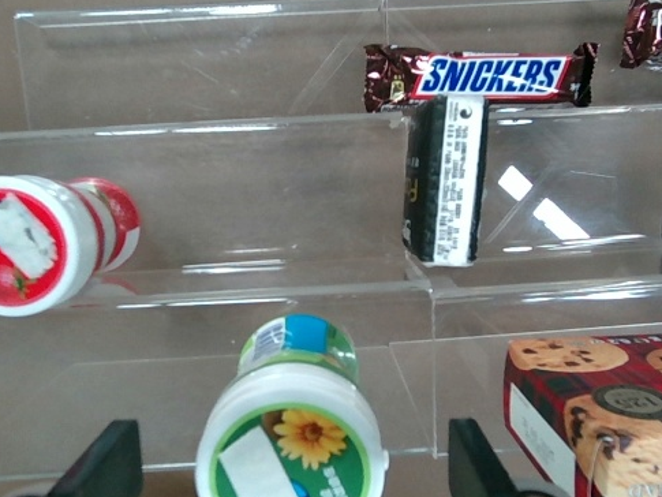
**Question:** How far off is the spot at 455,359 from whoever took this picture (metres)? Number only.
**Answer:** 0.243

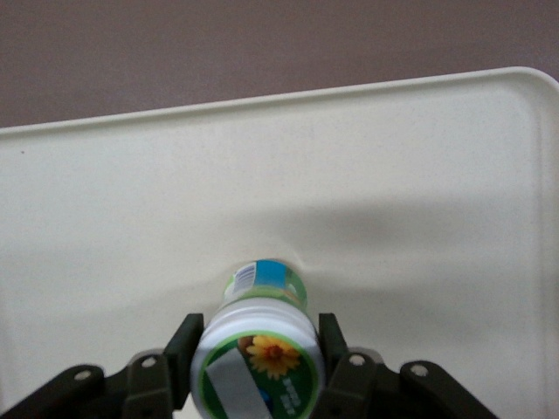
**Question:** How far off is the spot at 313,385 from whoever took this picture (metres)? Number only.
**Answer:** 0.130

